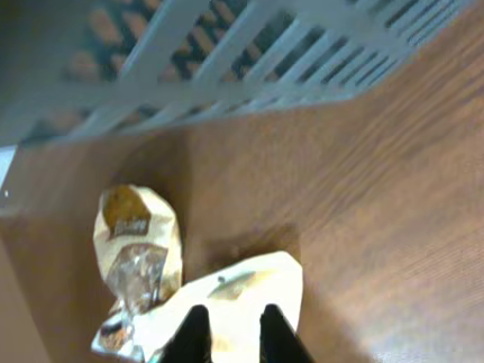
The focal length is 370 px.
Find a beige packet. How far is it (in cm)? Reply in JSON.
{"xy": [136, 237], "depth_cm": 39.3}
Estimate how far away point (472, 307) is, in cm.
24.5
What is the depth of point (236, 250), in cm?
36.4
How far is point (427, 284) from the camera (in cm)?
26.1
